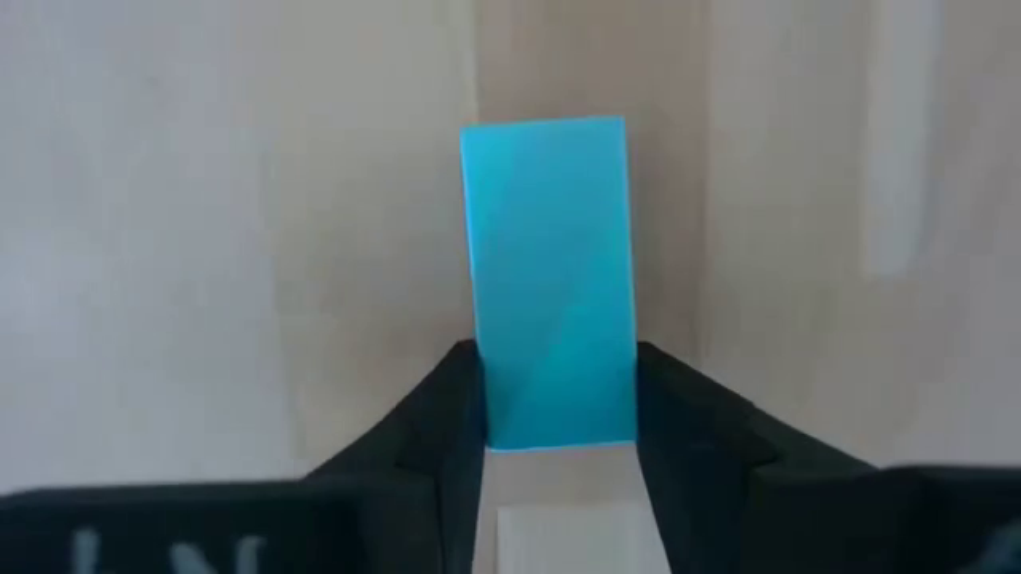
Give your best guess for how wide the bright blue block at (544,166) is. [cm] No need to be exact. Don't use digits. Three centimetres
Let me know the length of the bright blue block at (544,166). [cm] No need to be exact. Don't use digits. Six centimetres
